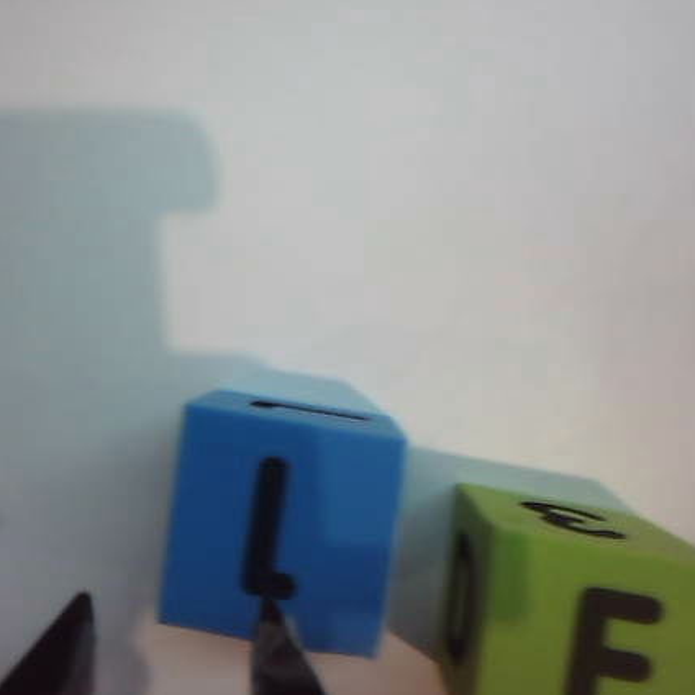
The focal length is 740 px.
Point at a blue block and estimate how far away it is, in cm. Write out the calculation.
Location: (286, 484)
Opposite edges: (174, 508), (393, 536)
Size in the image = √((393 - 174)² + (536 - 508)²) = 221 px
Real size ≈ 4.9 cm
Depth = focal length · real size / size in the image = 740 · 4.9 / 221 = 16.4 cm
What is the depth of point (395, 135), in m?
0.213
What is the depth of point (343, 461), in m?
0.164
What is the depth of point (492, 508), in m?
0.181
